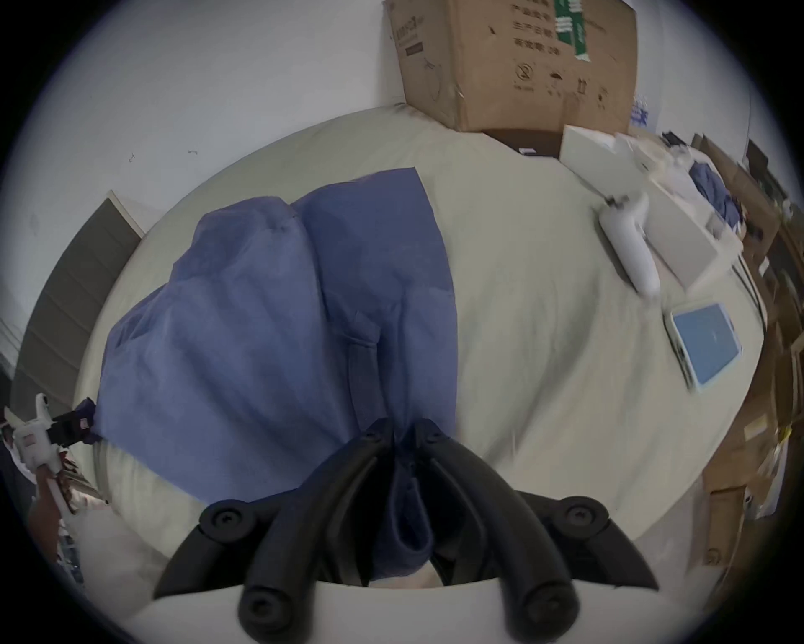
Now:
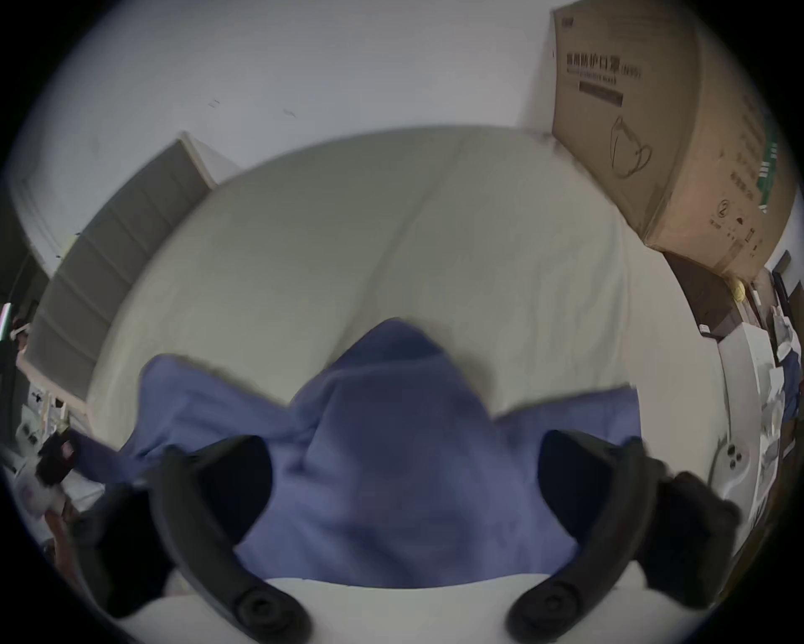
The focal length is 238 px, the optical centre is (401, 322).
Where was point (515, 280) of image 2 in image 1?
[322, 174]
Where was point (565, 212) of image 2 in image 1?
[380, 135]
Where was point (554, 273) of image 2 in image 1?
[353, 161]
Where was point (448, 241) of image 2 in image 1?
[286, 178]
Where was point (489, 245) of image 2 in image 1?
[311, 168]
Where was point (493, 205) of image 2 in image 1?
[323, 152]
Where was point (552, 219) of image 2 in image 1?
[365, 142]
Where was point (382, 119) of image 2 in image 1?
[266, 137]
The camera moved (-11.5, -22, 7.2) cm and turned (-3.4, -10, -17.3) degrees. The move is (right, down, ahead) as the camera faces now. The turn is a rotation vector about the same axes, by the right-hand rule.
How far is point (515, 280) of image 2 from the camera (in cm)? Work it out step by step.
In image 1: (322, 174)
Lens distortion: too large to triangulate
Depth by eye ≈ 23.5 cm
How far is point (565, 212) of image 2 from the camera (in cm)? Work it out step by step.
In image 1: (380, 135)
Lens distortion: too large to triangulate
Depth by eye ≈ 28.8 cm
